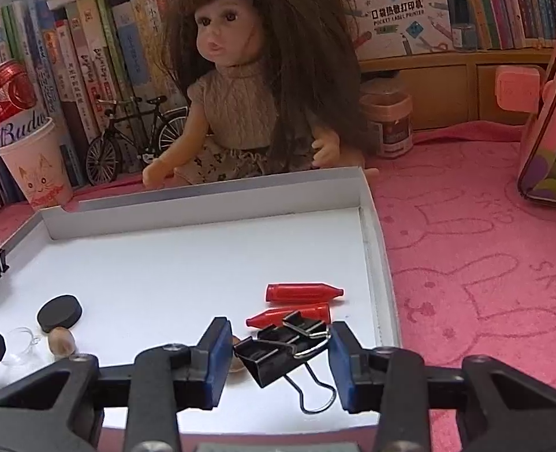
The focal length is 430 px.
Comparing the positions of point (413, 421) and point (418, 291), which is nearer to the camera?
point (413, 421)

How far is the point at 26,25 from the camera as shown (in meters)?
0.431

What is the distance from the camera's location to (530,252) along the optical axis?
25.1 cm

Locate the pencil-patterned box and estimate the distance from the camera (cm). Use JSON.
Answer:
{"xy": [394, 8], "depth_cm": 40.5}

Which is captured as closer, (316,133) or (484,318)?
(484,318)

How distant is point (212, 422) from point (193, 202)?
7.97 inches

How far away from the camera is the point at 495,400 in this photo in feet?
0.225

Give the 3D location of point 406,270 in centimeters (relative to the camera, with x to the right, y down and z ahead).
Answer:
(8.1, 2.8, 26.3)

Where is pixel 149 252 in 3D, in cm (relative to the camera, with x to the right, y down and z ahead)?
(-10.3, 2.1, 33.3)

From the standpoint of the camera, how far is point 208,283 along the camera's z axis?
0.284 metres

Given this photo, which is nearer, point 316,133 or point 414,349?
point 414,349

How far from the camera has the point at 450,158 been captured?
1.308 feet

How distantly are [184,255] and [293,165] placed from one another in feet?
0.437

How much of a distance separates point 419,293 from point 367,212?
0.069 meters

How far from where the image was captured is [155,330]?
25.0 cm

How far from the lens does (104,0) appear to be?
43.6 centimetres

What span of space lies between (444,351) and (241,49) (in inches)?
11.20

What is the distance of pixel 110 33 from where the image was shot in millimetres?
457
